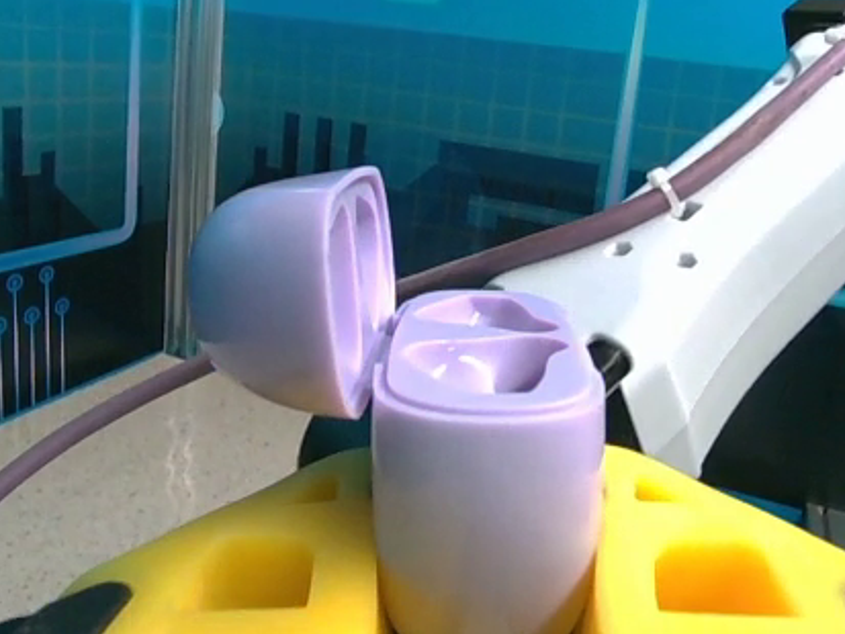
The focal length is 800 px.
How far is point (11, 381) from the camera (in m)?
0.79
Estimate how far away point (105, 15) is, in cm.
81.8
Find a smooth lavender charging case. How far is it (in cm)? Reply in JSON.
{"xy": [481, 381], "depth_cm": 6.8}
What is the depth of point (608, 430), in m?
0.18
